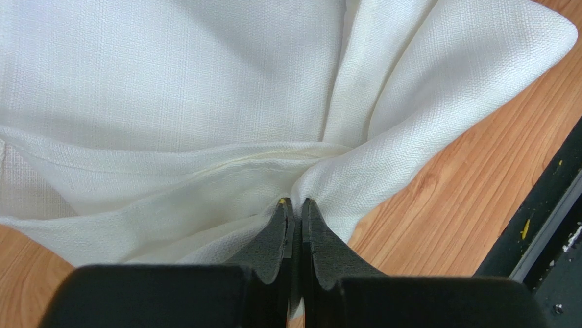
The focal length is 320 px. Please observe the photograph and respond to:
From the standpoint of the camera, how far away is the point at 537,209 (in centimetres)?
20.3

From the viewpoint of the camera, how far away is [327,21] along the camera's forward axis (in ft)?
0.524

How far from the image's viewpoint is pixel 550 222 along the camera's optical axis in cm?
19.8

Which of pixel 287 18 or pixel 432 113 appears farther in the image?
pixel 287 18

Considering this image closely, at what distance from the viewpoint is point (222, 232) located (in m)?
0.149

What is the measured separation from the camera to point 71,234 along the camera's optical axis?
13.8cm

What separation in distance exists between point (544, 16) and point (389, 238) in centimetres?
12.5

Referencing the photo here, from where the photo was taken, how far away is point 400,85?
15.2 cm

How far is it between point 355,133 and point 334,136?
1.1 cm

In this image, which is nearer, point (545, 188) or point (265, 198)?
point (265, 198)

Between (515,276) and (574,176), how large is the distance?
0.247 ft

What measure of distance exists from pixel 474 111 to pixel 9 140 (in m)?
0.204

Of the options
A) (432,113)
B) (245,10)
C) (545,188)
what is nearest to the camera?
(432,113)

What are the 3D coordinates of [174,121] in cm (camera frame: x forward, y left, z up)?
(15.4, 5.6, 2.0)

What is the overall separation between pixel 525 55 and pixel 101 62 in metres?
0.189

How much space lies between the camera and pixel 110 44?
149 mm

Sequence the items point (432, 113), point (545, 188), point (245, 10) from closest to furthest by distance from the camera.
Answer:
point (432, 113) → point (245, 10) → point (545, 188)

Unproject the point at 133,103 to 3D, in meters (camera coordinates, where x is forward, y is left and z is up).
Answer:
(0.151, 0.074, 0.029)

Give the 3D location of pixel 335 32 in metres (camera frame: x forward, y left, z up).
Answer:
(0.159, -0.022, 0.066)

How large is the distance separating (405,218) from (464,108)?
0.219ft

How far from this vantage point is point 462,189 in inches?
7.00

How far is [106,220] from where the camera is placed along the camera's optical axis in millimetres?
140
